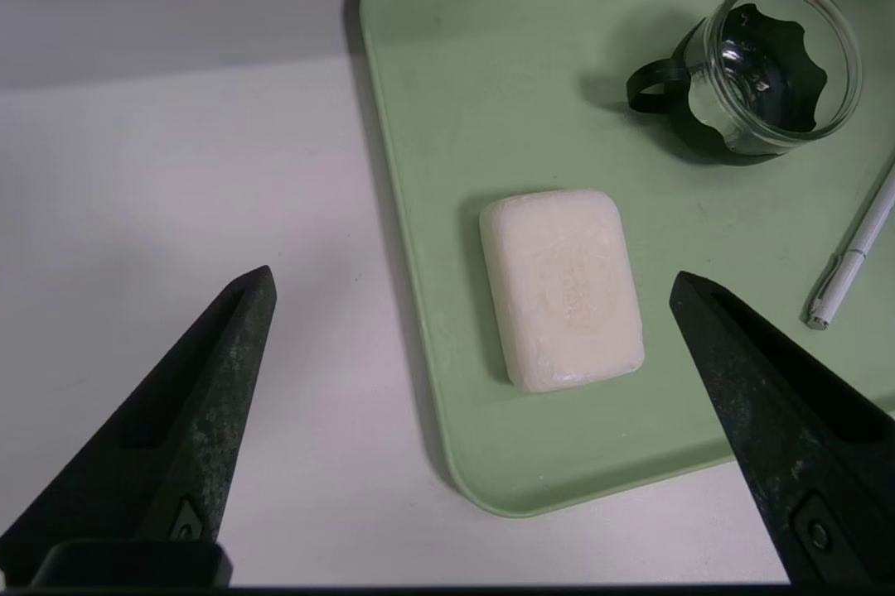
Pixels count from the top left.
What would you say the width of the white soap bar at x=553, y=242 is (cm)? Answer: 6.3 centimeters
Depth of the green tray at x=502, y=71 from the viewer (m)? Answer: 0.265 meters
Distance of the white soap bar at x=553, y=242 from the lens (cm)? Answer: 23.1 centimeters
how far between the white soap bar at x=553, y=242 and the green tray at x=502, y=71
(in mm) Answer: 97 millimeters
